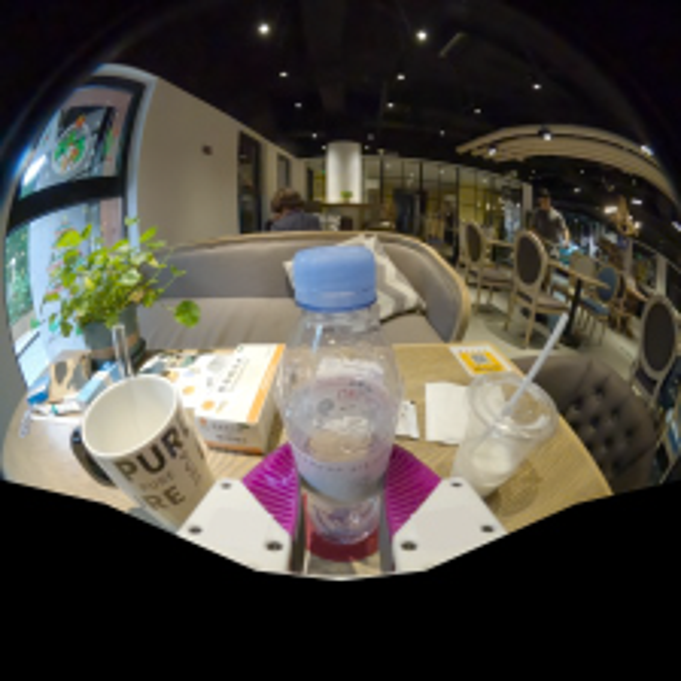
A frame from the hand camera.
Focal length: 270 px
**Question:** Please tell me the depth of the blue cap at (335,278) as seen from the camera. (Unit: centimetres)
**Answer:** Somewhere near 7.3 centimetres.

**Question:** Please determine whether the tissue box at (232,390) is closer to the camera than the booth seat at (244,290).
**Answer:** yes

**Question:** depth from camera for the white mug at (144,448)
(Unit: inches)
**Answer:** It's roughly 4.3 inches from the lens.

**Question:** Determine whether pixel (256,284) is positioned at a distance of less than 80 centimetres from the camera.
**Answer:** no

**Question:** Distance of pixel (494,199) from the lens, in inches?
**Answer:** 194.8 inches.

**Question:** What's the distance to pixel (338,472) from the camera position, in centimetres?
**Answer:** Its depth is about 9.1 centimetres.

